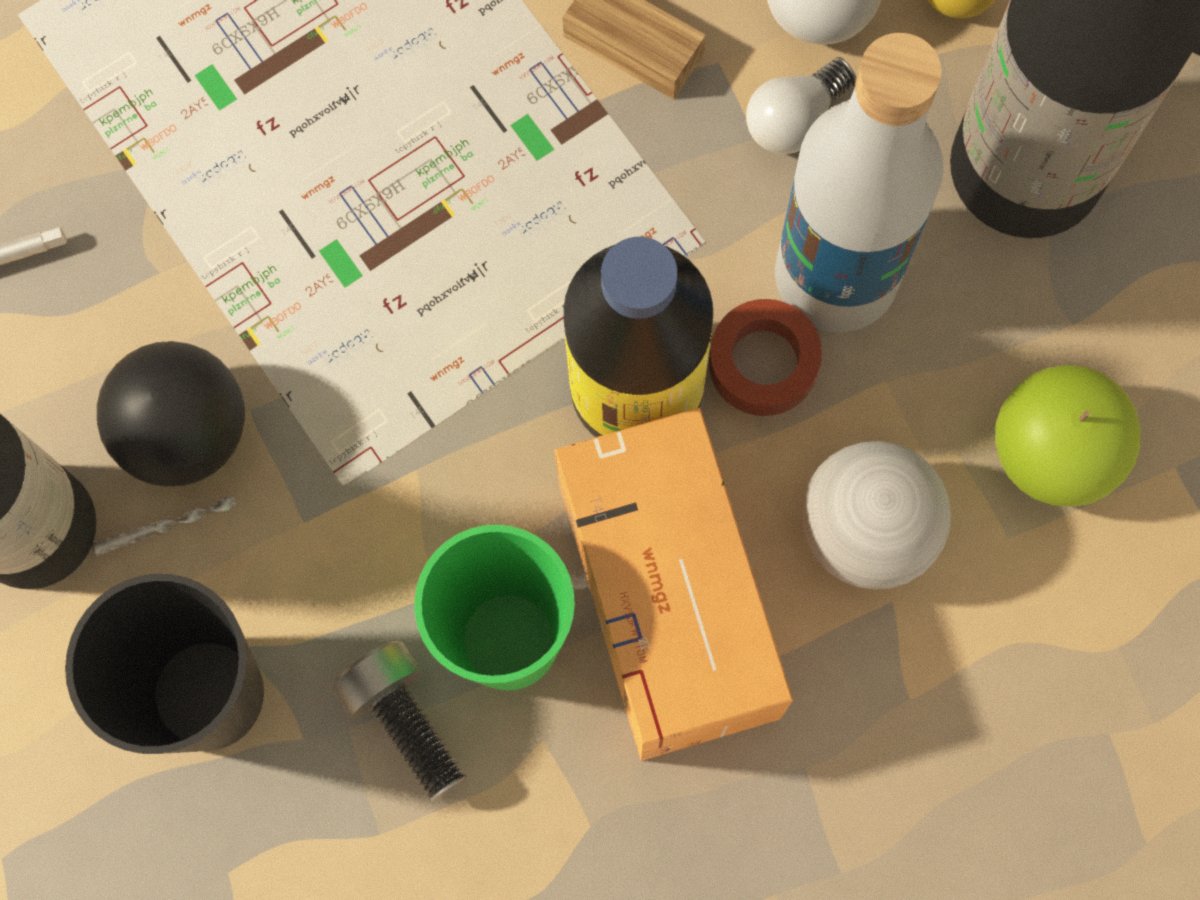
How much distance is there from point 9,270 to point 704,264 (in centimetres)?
33.6

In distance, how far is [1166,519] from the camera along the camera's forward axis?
93.8cm

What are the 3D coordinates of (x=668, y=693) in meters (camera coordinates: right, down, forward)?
(0.029, 0.102, 0.846)

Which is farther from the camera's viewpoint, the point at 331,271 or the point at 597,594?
the point at 331,271

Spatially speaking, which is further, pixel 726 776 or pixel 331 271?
pixel 331 271

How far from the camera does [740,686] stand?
0.85 meters

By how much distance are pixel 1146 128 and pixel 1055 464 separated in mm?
200

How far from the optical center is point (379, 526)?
942 millimetres

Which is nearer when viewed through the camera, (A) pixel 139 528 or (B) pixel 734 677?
(B) pixel 734 677

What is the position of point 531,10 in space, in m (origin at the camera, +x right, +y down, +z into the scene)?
(-0.034, -0.219, 1.004)

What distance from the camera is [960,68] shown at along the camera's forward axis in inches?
39.13

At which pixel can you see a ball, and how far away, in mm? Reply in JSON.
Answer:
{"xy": [170, 413], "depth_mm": 889}

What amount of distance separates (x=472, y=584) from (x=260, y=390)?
15.1 centimetres

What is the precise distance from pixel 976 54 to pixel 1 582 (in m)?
0.53

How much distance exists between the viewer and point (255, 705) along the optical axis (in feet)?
2.93

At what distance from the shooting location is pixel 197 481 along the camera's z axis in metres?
0.92

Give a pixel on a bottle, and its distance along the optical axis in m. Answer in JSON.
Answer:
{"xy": [863, 190], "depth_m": 0.807}

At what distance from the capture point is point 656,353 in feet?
2.70

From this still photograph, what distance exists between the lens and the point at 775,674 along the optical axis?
0.85 m
